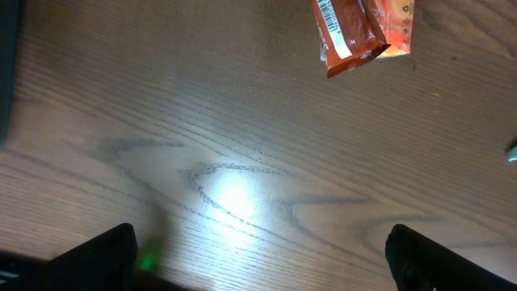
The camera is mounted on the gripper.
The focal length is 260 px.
What vertical jog, in the tool frame, puts the fingertips in line with the orange snack bar at pixel column 354, row 43?
Approximately 5.5 centimetres up.
What's the lateral misalignment of the orange snack bar at pixel column 354, row 43 relative to the jaws?
I'd say 7.1 centimetres to the right.
How far forward, along the gripper's axis, is the orange snack bar at pixel column 354, row 43 from the tips of the jaws?
Close to 13.8 centimetres.
